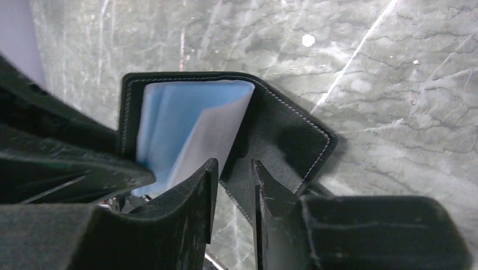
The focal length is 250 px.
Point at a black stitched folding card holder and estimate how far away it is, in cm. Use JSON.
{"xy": [198, 116], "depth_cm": 15.4}
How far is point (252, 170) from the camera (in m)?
0.123
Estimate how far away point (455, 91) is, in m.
0.104
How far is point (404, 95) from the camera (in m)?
0.117
